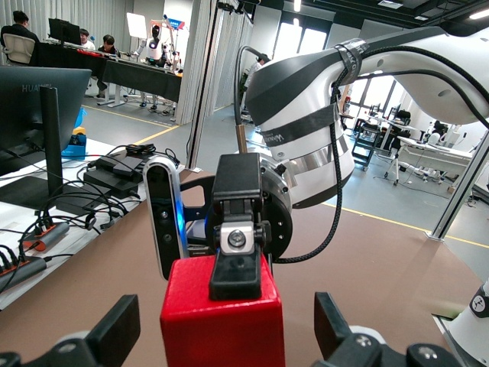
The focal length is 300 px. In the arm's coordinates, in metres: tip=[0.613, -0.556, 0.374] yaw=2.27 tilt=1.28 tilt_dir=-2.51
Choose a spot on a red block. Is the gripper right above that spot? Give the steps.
Red block: at (208, 332)
Spot straight below the gripper: (228, 298)
Offset right in the image: about -0.009 m
Offset up in the image: about -0.028 m
Image right, in the arm's axes = (cos(yaw), sin(yaw)) = (cos(2.27), sin(2.27)) = (-0.644, 0.765)
Image up, in the arm's axes = (-sin(yaw), cos(yaw)) = (-0.765, -0.644)
Move = offset right * image right + offset up * image up = -0.009 * (-0.644, 0.765) + (-0.028) * (-0.765, -0.644) = (0.027, 0.011) m
Target = tip + move = (0.613, -0.556) + (0.027, 0.011) = (0.640, -0.545) m
Length of the move = sqrt(0.027^2 + 0.011^2) = 0.029 m
Lined up (within 0.02 m)? 0.029 >= 0.02, so no
